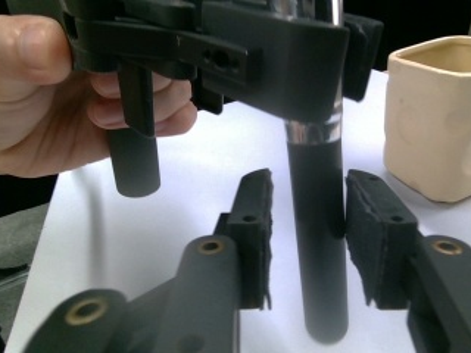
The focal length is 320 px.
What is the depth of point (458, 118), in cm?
21.1
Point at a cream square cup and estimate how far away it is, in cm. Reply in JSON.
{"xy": [455, 116], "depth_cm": 21.0}
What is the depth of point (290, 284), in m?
0.21
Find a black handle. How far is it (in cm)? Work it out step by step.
Location: (315, 221)
Endpoints: (298, 242), (344, 240)
Span in the image = √((344 - 298)² + (242 - 240)²) = 46 px
Actual span ≈ 1.4 cm
Distance = focal length × actual span / span in the image = 320 × 1.4 / 46 = 9.7 cm
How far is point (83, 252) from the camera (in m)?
0.27
